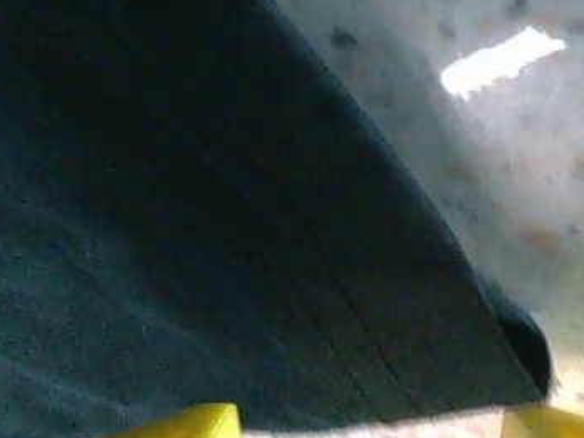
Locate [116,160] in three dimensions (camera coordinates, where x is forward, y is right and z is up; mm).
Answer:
(84, -22, 7)

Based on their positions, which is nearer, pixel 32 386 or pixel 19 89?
pixel 19 89

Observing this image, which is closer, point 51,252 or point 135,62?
point 135,62

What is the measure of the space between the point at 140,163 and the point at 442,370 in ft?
0.169

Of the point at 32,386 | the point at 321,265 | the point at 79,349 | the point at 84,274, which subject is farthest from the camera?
the point at 32,386

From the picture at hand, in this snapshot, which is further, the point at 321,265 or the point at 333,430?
the point at 333,430

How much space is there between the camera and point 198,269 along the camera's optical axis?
0.314 ft

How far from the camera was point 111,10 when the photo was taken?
6.7cm

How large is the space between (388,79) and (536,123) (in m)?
0.016

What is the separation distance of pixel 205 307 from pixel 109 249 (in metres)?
0.017

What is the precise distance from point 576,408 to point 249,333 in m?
0.053

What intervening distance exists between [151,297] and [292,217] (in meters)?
0.035

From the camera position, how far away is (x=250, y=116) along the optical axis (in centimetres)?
7.2

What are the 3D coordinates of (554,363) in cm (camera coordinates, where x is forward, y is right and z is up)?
(9.5, 3.9, -2.1)

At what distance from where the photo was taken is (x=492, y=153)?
0.069 meters

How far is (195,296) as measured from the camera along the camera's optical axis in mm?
101

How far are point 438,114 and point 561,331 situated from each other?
0.040 m

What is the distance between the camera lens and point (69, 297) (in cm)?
11.5

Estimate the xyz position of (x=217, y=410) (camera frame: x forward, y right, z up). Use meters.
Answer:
(0.089, -0.010, -0.025)

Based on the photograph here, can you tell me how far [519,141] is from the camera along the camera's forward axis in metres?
0.067

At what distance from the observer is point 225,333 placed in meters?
0.106

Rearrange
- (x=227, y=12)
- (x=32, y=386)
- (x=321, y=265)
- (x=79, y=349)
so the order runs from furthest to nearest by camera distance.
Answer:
(x=32, y=386), (x=79, y=349), (x=321, y=265), (x=227, y=12)

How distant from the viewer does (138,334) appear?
11.7 centimetres
